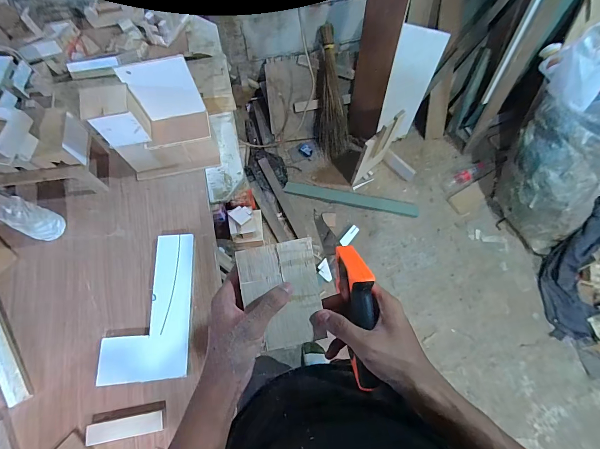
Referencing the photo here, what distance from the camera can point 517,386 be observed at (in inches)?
50.34

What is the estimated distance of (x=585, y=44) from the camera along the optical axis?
1092 mm

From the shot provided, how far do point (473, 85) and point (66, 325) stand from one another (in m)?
1.704

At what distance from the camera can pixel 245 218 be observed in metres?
1.341

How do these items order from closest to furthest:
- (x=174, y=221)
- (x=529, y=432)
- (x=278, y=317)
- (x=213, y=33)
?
(x=278, y=317), (x=174, y=221), (x=213, y=33), (x=529, y=432)

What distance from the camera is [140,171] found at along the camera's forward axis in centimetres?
76.7

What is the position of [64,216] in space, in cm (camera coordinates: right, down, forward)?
(-53.9, -1.9, 73.9)

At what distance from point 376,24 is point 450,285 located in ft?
3.585

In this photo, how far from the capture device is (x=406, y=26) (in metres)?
1.234

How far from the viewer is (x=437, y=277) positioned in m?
1.422

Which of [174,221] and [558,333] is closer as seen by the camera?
[174,221]

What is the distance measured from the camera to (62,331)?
0.651m

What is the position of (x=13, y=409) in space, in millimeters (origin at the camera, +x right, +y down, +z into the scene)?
(-535, 347, 604)

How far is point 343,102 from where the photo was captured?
150.7 cm

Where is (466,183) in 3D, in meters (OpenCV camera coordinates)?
(0.782, -0.192, 1.521)

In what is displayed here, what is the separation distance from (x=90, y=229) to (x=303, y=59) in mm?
1120

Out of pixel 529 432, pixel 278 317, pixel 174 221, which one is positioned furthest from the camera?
pixel 529 432

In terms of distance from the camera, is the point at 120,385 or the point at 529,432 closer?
the point at 120,385

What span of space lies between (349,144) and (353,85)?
0.855 feet

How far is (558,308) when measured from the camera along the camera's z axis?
134.4 cm

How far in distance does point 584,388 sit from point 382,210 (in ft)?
3.465

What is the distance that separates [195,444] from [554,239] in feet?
5.182

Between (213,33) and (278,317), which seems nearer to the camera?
(278,317)
